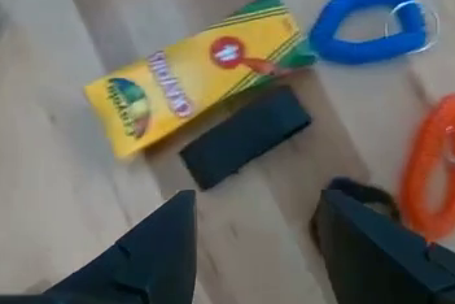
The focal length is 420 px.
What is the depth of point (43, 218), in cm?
18.1
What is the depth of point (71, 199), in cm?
18.3
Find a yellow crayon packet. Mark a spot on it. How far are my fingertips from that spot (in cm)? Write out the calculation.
Where the fingertips would meet: pixel (267, 203), depth: about 10.9 cm
Yellow crayon packet: pixel (147, 99), depth: about 17.4 cm
Ahead = object depth - fingertip depth = 17.4 - 10.9 = 6.5 cm
Right of the fingertips: about -4.4 cm
Down from the fingertips: about -3.2 cm
Total distance = sqrt(ahead^2 + right^2 + down^2) = sqrt(6.5^2 + (-4.4)^2 + (-3.2)^2) = 8.5 cm
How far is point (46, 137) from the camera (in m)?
0.189
